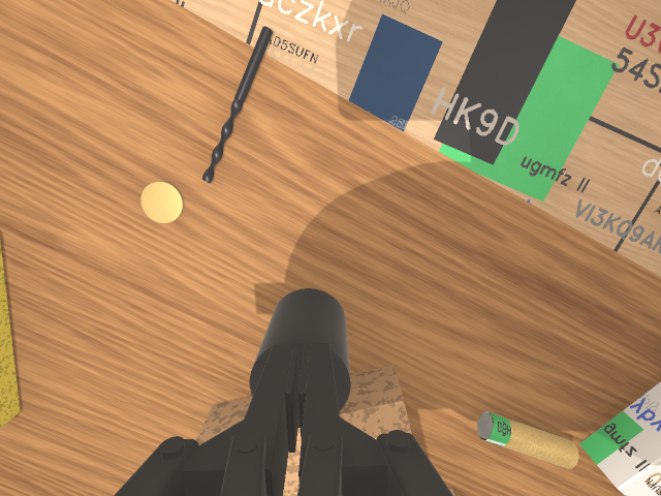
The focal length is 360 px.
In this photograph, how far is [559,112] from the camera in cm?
16.1

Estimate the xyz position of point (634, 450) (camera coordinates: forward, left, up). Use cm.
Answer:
(18.1, -15.1, -10.0)

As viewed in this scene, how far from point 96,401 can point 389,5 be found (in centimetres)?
24.4

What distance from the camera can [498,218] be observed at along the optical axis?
6.79 inches

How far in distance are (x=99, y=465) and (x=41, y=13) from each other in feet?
0.76

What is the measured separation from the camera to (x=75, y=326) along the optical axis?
18.8cm

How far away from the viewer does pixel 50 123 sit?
0.16m

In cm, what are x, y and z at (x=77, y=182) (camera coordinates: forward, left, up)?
(17.0, 11.8, 3.1)

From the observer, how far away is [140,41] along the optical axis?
0.508 feet

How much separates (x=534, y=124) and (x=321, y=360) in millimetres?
139

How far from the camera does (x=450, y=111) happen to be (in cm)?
16.1

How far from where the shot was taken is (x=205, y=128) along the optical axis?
0.16m

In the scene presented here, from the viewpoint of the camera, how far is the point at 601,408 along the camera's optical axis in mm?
198

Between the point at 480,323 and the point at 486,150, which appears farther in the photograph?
the point at 480,323

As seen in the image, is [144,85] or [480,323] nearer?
[144,85]
